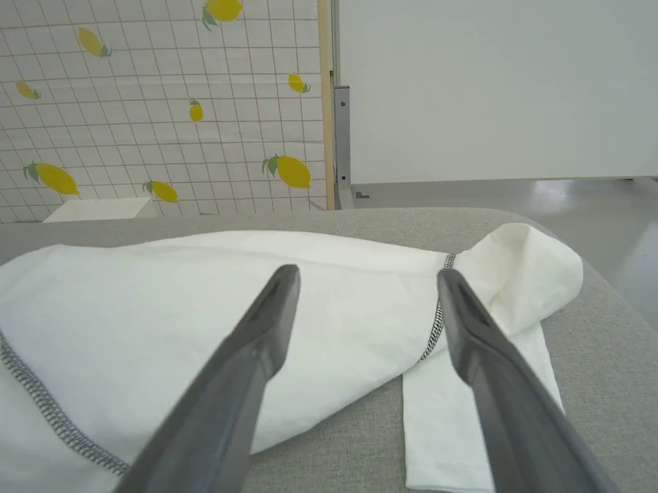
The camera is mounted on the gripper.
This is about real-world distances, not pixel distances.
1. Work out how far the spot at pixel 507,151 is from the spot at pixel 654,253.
49.2 centimeters
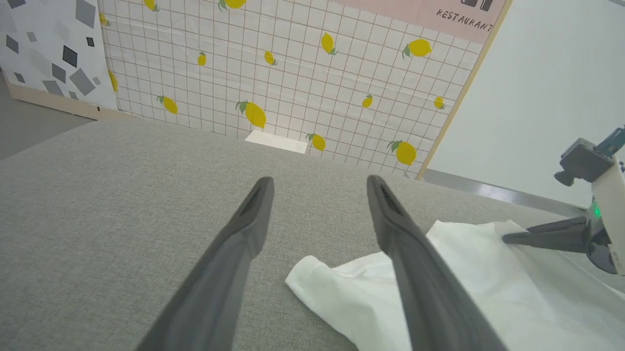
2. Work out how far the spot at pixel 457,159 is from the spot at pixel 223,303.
123.4 centimeters
